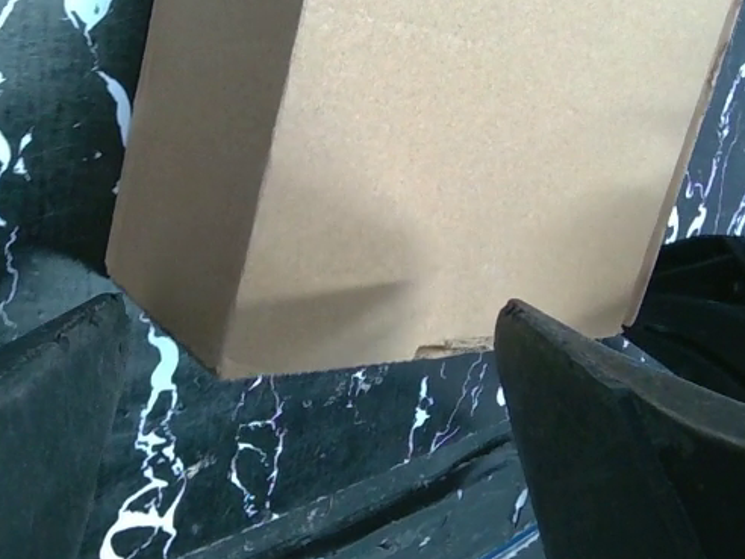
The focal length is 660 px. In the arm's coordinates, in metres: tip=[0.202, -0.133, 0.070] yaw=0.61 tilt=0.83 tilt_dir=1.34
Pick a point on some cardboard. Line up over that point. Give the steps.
Cardboard: at (441, 29)
Going straight down, the gripper lands at: (309, 311)
Offset right in the picture: about 0.032 m
Offset up in the picture: about 0.060 m
Picture right, in the arm's axes = (cos(yaw), sin(yaw)) = (cos(0.61), sin(0.61)) = (0.820, 0.573)
Picture up, in the arm's axes = (-sin(yaw), cos(yaw)) = (-0.573, 0.820)
Move = offset right * picture right + offset up * picture up = 0.032 * (0.820, 0.573) + 0.060 * (-0.573, 0.820) = (-0.008, 0.068) m
Goal = tip + move = (0.202, -0.133) + (-0.008, 0.068) = (0.194, -0.065) m
Length of the move = sqrt((-0.008)^2 + 0.068^2) = 0.068 m
Lined up already (within 0.02 m)? 0.068 >= 0.02, so no
